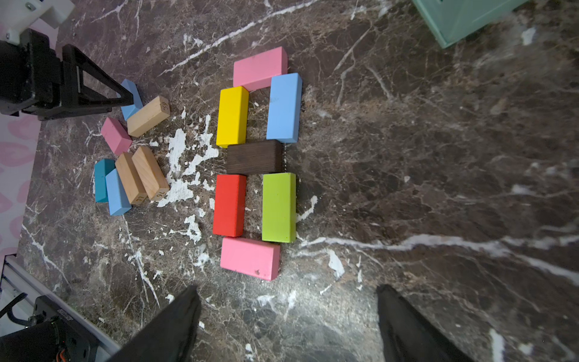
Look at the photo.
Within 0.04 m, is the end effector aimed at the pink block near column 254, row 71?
no
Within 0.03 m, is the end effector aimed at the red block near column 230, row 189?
no
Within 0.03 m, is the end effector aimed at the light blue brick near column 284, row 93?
no
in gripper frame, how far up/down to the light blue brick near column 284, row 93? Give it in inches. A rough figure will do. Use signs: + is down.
-3
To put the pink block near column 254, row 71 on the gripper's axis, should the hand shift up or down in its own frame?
up
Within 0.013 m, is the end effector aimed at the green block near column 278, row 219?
no
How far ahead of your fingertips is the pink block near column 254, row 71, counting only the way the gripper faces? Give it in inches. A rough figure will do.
7
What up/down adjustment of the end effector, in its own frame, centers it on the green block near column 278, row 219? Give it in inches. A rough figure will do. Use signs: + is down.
1
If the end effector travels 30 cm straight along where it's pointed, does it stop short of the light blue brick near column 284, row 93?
no
